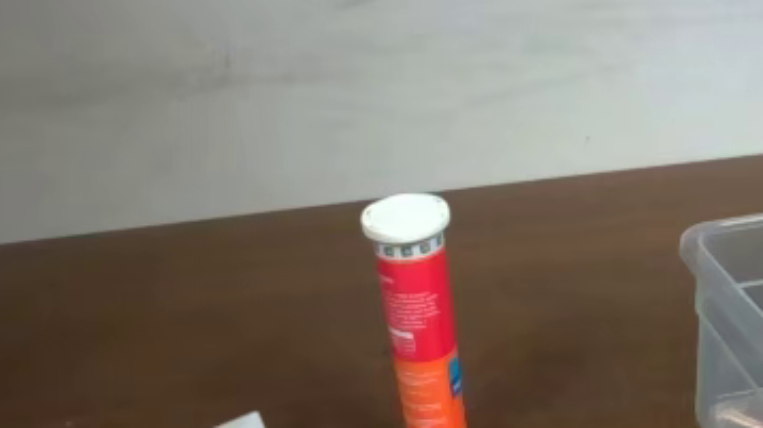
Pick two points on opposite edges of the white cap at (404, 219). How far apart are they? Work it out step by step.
Physical size: about 3.4 cm
Edges: (361, 219), (448, 219)
Apparent size = 448 - 361 = 87 px
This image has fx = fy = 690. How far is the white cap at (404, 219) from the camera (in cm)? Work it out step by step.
Depth = focal length * physical size / apparent size = 690 * 3.4 / 87 = 27.0 cm
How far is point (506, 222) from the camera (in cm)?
56.5
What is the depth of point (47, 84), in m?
0.579
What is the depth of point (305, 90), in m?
0.591
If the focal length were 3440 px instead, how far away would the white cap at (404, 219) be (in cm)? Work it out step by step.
Depth = focal length * physical size / apparent size = 3440 * 3.4 / 87 = 134.4 cm
